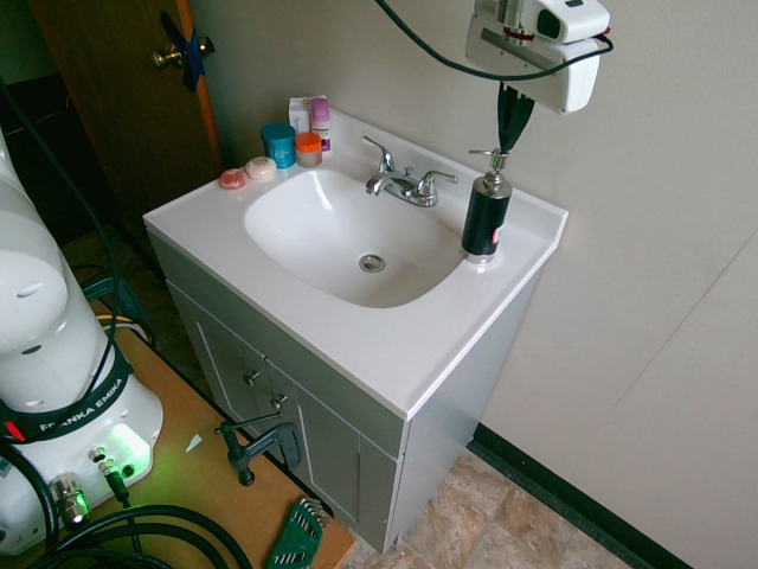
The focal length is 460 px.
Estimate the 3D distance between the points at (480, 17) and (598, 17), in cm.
16.5
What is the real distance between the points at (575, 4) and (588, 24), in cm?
2.8
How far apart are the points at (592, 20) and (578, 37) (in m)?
0.02
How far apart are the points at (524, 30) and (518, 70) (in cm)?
5.0
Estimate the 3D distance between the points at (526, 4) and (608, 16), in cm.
8.6
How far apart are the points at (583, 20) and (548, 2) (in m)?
0.04
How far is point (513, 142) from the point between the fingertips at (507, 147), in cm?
1.5
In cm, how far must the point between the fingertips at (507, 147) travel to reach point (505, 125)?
3.9
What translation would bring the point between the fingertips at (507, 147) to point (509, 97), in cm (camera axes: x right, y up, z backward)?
-1.3, 4.9, 5.7
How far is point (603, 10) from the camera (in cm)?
49.2
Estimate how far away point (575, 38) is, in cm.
48.6
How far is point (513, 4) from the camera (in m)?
0.51
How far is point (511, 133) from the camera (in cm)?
64.0
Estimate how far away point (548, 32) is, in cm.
50.0
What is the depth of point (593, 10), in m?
0.49
